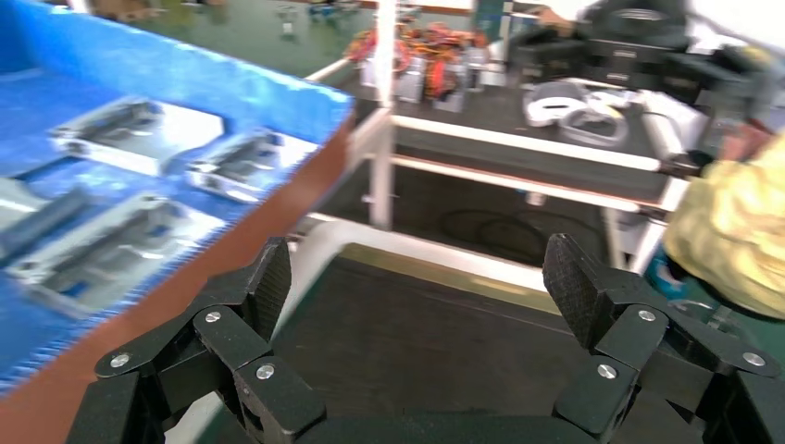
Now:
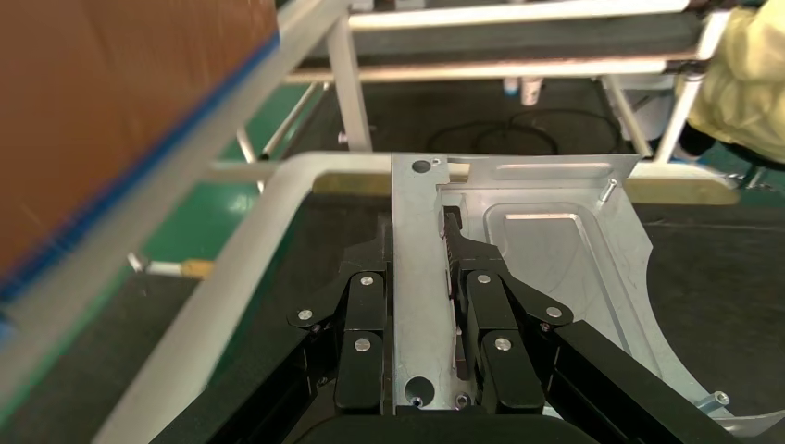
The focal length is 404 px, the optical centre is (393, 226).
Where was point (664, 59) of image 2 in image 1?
[636, 203]
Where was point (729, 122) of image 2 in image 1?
[700, 260]
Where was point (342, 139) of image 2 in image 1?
[366, 199]
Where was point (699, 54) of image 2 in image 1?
[661, 205]
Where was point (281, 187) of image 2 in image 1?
[315, 245]
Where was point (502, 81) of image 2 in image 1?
hidden
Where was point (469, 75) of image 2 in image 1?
[480, 180]
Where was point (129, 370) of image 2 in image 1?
hidden
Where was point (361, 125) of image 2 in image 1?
[385, 208]
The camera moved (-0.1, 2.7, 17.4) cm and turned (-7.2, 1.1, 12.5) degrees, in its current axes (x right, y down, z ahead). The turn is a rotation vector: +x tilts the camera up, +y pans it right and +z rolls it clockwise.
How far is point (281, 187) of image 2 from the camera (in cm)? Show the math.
Same point in image 1: (315, 245)
Lens distortion: small
With the camera's turn undone = (315, 245) rotated by (7.2, -1.1, -12.5) degrees = (307, 212)
Shift in x = 307 - 281 = 26 px
Pixels from centre = 307 - 393 = -86 px
Depth = (focal length * move right - pixels from centre * move ahead) / shift = (404 * (-0.1) - (-86) * 17.4) / 26 = (-40.4 - (-1496.4)) / 26 = 1456 / 26 = 56.0 cm
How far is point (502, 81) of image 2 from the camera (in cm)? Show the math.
Same point in image 1: hidden, so can't triangulate
Depth ~ 152.2 cm
